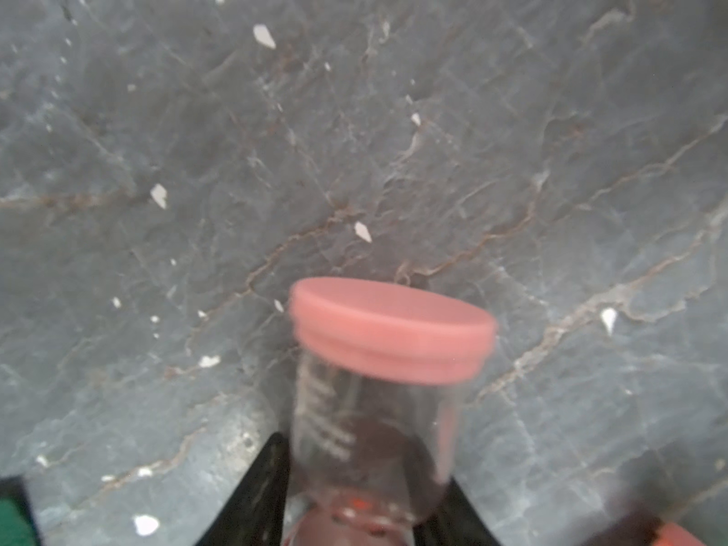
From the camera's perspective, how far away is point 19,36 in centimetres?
7.8

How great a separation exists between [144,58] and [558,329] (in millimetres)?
139

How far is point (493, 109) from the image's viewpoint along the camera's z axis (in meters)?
0.087

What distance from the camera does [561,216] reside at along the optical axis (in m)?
0.092

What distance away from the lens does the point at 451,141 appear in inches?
3.46

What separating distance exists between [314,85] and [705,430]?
0.156 m

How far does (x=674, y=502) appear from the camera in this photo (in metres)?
0.103

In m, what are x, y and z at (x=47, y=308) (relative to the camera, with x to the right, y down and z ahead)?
(-0.093, 0.010, 0.086)

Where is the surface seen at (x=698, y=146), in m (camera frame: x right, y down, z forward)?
(0.096, -0.034, 0.092)

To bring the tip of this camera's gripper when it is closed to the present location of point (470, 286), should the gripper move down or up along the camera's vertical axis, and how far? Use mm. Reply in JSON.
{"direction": "up", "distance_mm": 47}

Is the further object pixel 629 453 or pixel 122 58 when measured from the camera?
pixel 629 453

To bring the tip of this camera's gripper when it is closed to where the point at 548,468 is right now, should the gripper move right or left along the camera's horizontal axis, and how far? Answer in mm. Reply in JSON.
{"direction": "right", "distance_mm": 61}

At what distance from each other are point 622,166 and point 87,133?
15.2 centimetres

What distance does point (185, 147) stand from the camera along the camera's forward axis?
0.084 meters

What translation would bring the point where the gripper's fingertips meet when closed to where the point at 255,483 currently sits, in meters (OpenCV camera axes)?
(-0.025, -0.002, -0.020)

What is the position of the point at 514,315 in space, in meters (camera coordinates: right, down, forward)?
(0.045, 0.012, 0.094)

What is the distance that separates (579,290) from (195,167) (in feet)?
0.385

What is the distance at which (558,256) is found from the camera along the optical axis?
9.3cm

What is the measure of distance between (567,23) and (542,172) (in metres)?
0.037

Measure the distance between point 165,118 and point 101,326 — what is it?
59mm

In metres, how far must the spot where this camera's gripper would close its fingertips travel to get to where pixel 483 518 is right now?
0.048

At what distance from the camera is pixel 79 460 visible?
91mm

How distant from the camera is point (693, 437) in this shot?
10.1 centimetres
